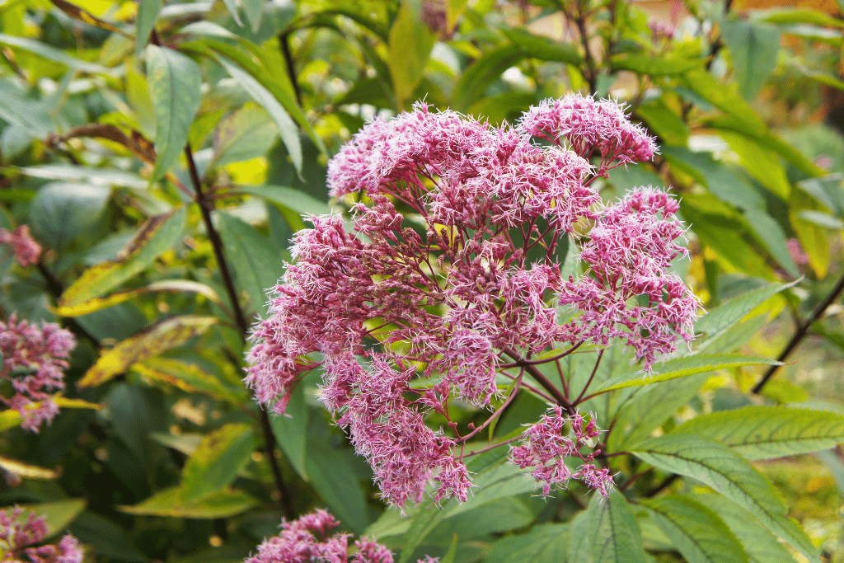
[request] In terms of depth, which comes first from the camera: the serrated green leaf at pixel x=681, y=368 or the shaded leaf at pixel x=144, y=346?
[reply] The serrated green leaf
